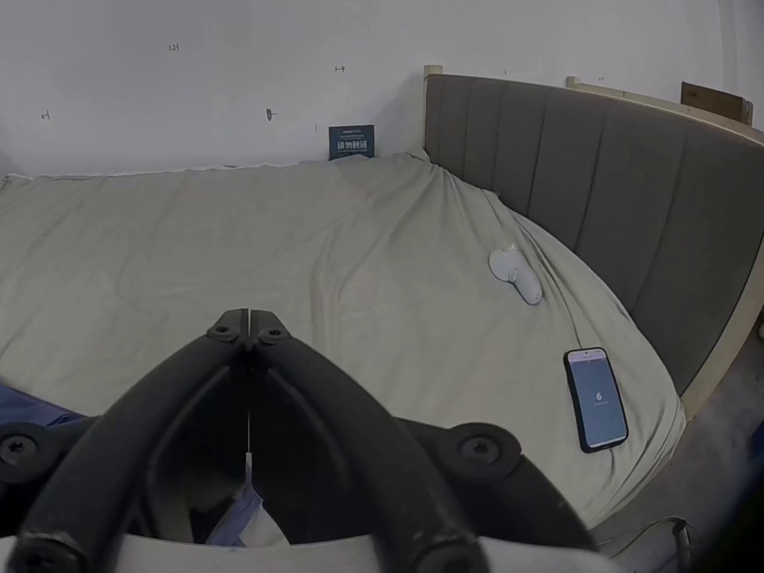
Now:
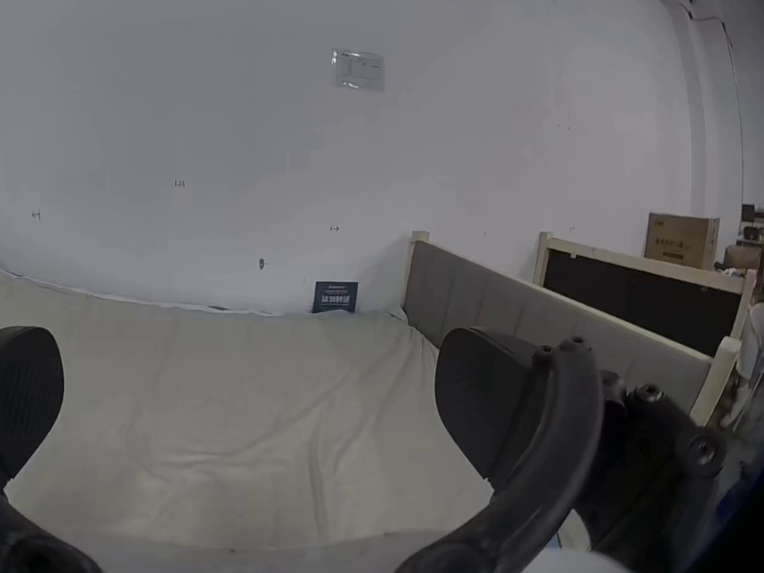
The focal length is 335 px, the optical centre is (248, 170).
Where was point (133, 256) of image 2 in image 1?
[141, 130]
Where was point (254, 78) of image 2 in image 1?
out of view
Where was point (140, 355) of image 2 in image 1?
[145, 210]
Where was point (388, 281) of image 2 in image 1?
[406, 123]
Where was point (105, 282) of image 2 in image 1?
[119, 163]
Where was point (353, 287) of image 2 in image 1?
[369, 130]
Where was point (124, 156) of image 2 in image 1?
[116, 34]
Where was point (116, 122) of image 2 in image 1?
[103, 5]
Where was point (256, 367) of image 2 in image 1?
[262, 205]
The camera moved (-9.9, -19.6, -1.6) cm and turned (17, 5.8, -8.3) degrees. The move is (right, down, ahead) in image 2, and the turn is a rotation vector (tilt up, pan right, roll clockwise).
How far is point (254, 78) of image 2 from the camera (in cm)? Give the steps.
Same point in image 1: out of view, so can't triangulate
Depth by eye ≈ 127.3 cm
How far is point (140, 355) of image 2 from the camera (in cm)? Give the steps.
Same point in image 1: (145, 210)
Lens distortion: too large to triangulate
Depth by eye ≈ 78.5 cm
